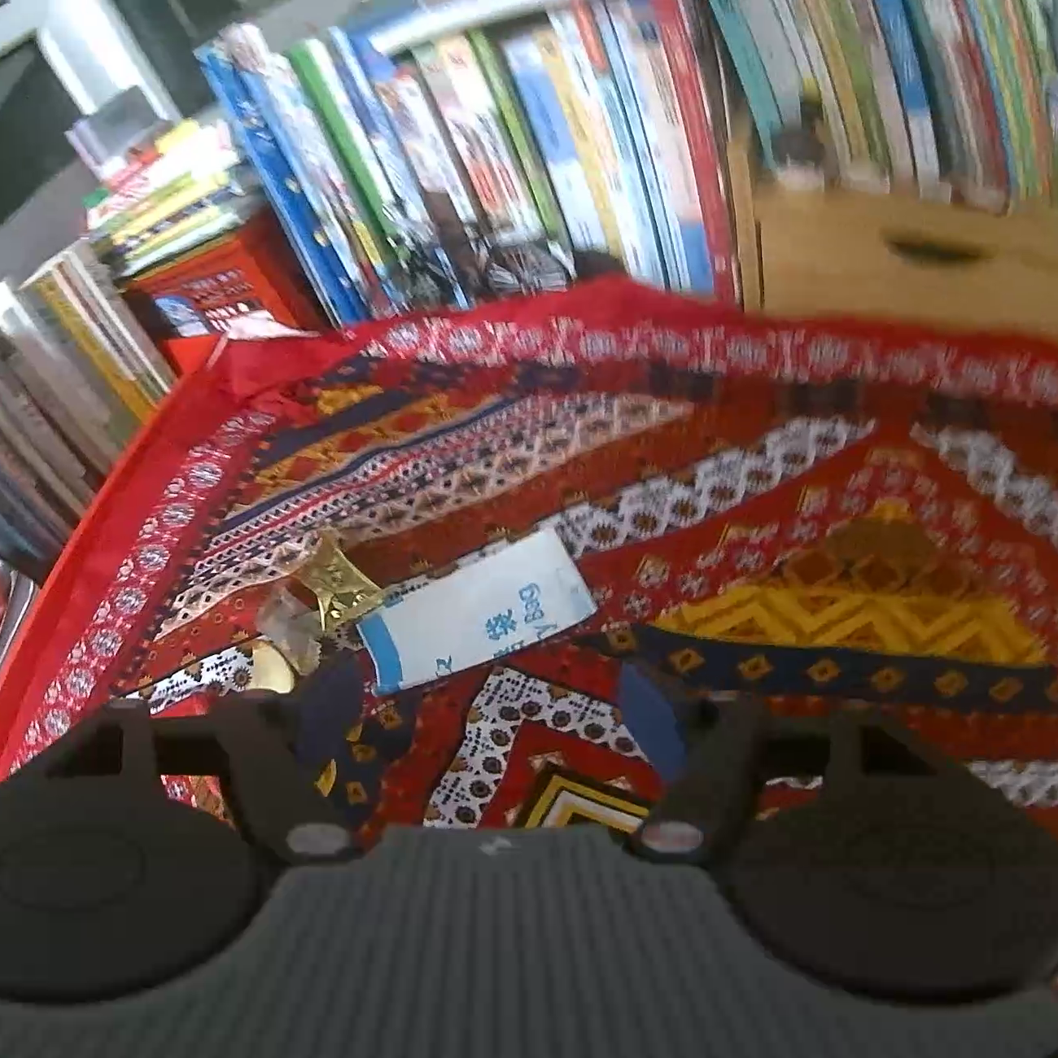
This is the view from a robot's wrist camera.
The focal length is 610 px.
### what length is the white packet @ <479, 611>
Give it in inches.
~4.7 inches

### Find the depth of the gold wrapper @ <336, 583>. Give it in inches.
~12.9 inches

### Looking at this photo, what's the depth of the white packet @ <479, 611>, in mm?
~313 millimeters

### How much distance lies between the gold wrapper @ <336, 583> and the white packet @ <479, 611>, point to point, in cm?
~8.3 centimeters

